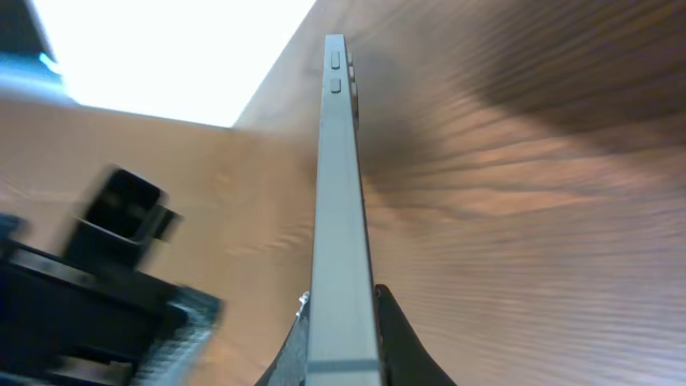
Query: Estimate the distance between the camera and the point at [286, 76].
Result: 57.7 cm
Query: I need to know which of the point at [143, 97] and the point at [645, 132] is farther from the camera.
Result: The point at [143, 97]
Query: What is the Euclidean distance between the point at [404, 116] and the point at [203, 115]?
Result: 70.7 cm
Query: How far away from the viewer does the point at [404, 116] sit?
Result: 30.3 cm
Query: What's the distance to the point at [203, 115] from the camera position?
Result: 87.2 cm
